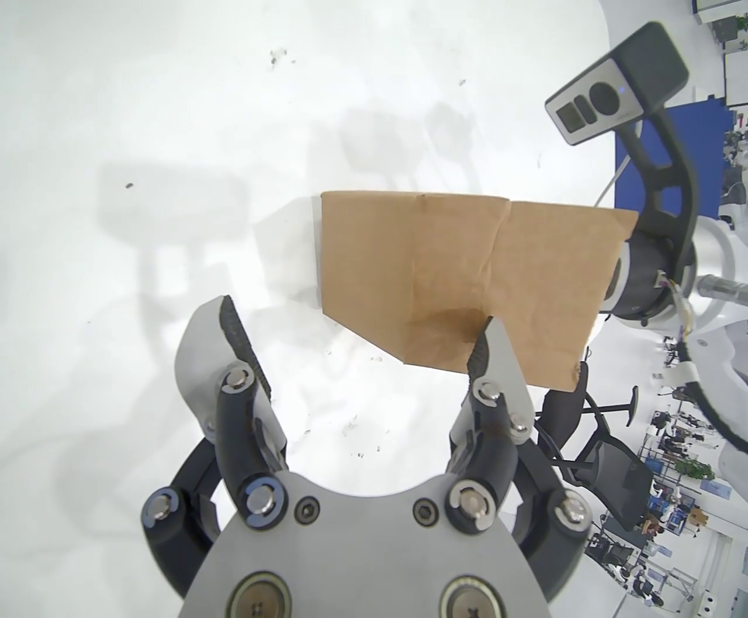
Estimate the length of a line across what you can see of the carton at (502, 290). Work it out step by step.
True size ≈ 14.8 cm
Edges: (320, 271), (602, 301)
Apparent size = sqrt((602 - 320)^2 + (301 - 271)^2) = 284 px
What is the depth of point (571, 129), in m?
0.159
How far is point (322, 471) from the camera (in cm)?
23.2
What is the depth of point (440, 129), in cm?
23.9
